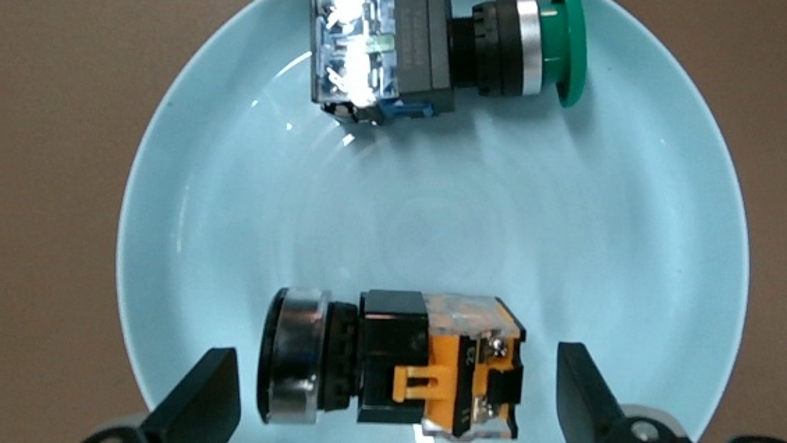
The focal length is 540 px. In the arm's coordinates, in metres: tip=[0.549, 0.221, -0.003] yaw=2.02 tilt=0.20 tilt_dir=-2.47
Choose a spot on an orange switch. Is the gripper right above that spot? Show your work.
Orange switch: at (404, 360)
Going straight down, the gripper lands at: (400, 356)
Offset right in the image ≈ 0.004 m
Offset up in the image ≈ 0.006 m
Image right, in the arm's axes = (cos(yaw), sin(yaw)) = (cos(2.02), sin(2.02)) = (-0.434, 0.901)
Image up, in the arm's axes = (-sin(yaw), cos(yaw)) = (-0.901, -0.434)
Move = offset right * image right + offset up * image up = 0.004 * (-0.434, 0.901) + 0.006 * (-0.901, -0.434) = (-0.007, 0.001) m
Goal = tip + move = (0.549, 0.221) + (-0.007, 0.001) = (0.542, 0.222) m
Distance to move = sqrt((-0.007)^2 + 0.001^2) = 0.007 m
Lined up (within 0.02 m)? 0.007 < 0.02, so yes
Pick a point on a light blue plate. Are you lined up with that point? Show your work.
Light blue plate: at (445, 216)
Going straight down, the gripper lands at: (400, 356)
Offset right in the image ≈ 0.014 m
Offset up in the image ≈ 0.042 m
Image right, in the arm's axes = (cos(yaw), sin(yaw)) = (cos(2.02), sin(2.02)) = (-0.434, 0.901)
Image up, in the arm's axes = (-sin(yaw), cos(yaw)) = (-0.901, -0.434)
Move = offset right * image right + offset up * image up = 0.014 * (-0.434, 0.901) + 0.042 * (-0.901, -0.434) = (-0.044, -0.006) m
Goal = tip + move = (0.549, 0.221) + (-0.044, -0.006) = (0.505, 0.215) m
Distance to move = sqrt((-0.044)^2 + (-0.006)^2) = 0.044 m
Lined up (within 0.02 m)? 0.044 >= 0.02, so no
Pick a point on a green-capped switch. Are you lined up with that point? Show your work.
Green-capped switch: at (431, 49)
Going straight down, the gripper lands at: (400, 356)
Offset right in the image ≈ 0.011 m
Offset up in the image ≈ 0.089 m
Image right, in the arm's axes = (cos(yaw), sin(yaw)) = (cos(2.02), sin(2.02)) = (-0.434, 0.901)
Image up, in the arm's axes = (-sin(yaw), cos(yaw)) = (-0.901, -0.434)
Move = offset right * image right + offset up * image up = 0.011 * (-0.434, 0.901) + 0.089 * (-0.901, -0.434) = (-0.085, -0.029) m
Goal = tip + move = (0.549, 0.221) + (-0.085, -0.029) = (0.464, 0.192) m
Distance to move = sqrt((-0.085)^2 + (-0.029)^2) = 0.090 m
Lined up (within 0.02 m)? 0.090 >= 0.02, so no
